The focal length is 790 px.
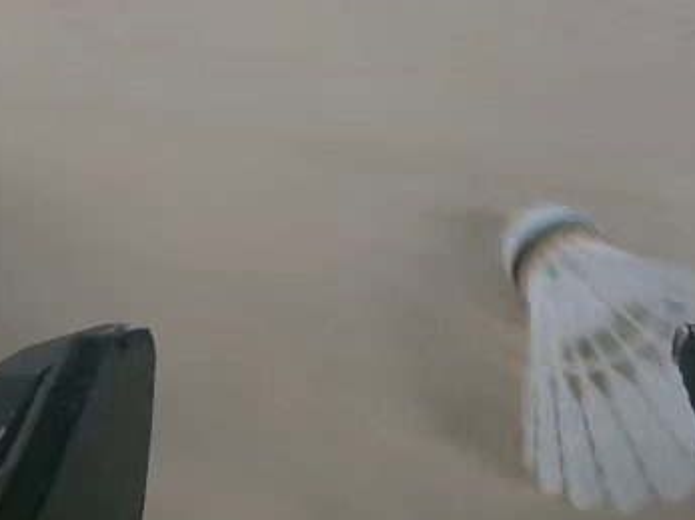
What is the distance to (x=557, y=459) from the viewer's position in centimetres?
17.7

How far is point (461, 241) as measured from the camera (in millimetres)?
226

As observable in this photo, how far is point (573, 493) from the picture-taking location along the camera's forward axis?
0.553ft

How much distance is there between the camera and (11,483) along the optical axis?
61 mm

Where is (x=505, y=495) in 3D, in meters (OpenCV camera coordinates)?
(0.034, 0.050, 0.167)

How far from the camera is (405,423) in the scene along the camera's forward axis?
18.0 cm

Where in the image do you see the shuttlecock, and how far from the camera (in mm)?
[597,373], 191 mm

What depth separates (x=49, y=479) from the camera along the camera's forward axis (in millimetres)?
64

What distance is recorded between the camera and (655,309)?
0.668ft

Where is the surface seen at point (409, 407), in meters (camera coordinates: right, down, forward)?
(0.014, 0.035, 0.184)

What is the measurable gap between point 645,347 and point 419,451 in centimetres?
6.5

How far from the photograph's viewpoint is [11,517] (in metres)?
0.059

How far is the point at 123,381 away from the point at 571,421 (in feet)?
0.419
